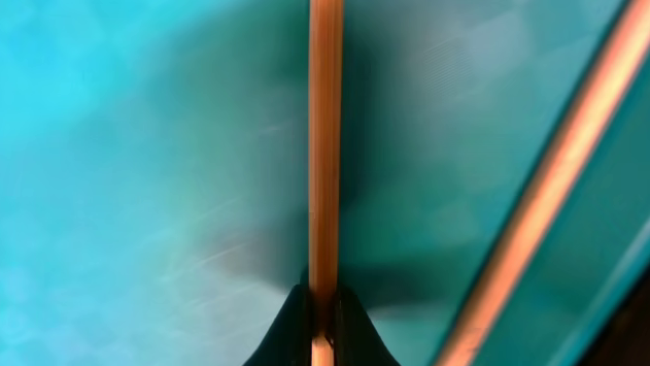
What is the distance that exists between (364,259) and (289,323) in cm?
3.0

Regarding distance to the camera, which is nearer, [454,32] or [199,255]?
[454,32]

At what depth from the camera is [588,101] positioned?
7.7cm

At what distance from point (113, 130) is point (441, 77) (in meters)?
0.08

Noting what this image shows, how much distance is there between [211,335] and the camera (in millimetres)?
103

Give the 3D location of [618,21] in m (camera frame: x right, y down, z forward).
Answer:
(0.063, -0.035, 0.072)

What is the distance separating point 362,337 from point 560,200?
61 millimetres

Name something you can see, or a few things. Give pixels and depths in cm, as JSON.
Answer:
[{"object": "thin wooden chopstick", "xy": [325, 153], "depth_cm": 8.0}, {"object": "teal plastic tray", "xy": [120, 153], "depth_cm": 8.7}]

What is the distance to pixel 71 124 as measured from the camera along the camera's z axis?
8.4 cm

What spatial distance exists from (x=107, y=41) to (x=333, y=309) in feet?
0.29

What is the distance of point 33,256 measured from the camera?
3.86 inches

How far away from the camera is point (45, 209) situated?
0.304 feet

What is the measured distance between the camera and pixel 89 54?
78 millimetres

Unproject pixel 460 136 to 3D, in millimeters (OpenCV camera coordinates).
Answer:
(33, -11, 81)

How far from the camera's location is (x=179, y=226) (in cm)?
9.3

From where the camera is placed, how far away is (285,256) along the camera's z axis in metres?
0.09

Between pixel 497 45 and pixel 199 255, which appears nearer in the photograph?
pixel 497 45
